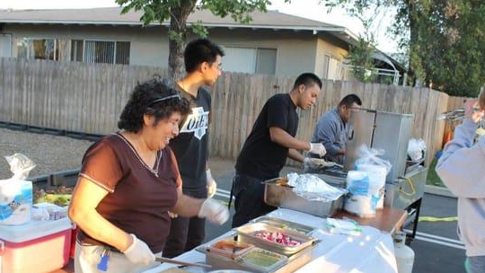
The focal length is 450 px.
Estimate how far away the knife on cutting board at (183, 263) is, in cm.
207.2
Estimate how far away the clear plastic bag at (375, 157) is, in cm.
368.3
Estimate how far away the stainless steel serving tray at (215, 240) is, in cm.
234.8
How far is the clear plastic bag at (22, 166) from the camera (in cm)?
359.0
